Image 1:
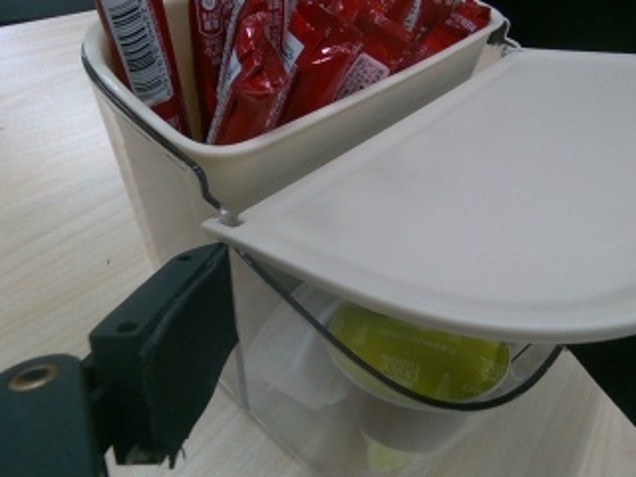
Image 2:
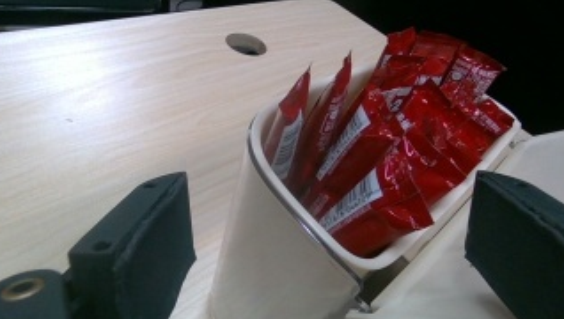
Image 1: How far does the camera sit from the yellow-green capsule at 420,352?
The depth is 117 millimeters.
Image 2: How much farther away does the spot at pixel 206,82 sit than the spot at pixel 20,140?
It's 109 millimeters deeper.
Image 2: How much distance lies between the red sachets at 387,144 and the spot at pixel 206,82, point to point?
282 millimeters or so.
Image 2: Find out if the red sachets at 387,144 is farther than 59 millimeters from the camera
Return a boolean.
True
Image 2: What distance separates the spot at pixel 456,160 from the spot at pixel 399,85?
They're about 41 millimeters apart.
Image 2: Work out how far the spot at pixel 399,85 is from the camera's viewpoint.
Close to 169 millimeters.
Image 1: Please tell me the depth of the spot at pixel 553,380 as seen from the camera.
The spot at pixel 553,380 sits about 218 millimeters away.
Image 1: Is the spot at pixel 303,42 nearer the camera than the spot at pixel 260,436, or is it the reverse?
The spot at pixel 303,42 sits closer.
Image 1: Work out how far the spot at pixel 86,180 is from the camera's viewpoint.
About 273 millimeters.
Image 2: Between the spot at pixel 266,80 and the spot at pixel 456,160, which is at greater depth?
The spot at pixel 266,80 sits farther back.
